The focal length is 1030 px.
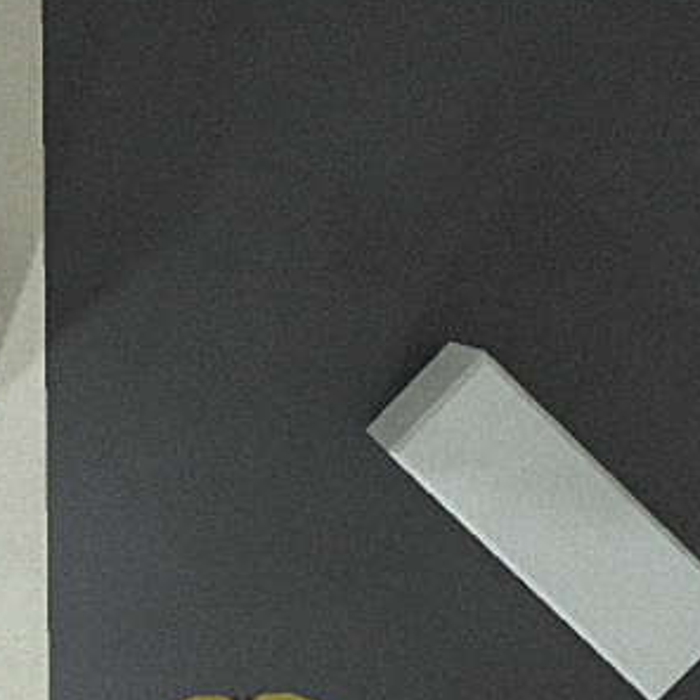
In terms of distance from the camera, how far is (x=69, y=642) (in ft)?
0.782

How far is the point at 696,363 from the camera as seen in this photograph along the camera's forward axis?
0.254m

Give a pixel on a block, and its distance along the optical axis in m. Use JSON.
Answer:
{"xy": [556, 519], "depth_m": 0.216}

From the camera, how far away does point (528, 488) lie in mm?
215

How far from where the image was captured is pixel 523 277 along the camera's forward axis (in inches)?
9.71

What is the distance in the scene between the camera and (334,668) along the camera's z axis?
247 millimetres

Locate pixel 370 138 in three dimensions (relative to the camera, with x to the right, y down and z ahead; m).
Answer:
(0.004, -0.048, 0.240)

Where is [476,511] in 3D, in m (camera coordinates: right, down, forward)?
(0.026, 0.034, 0.214)

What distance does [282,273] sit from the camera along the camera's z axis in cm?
23.9

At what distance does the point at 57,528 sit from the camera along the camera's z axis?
0.236m

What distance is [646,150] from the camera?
9.78 inches
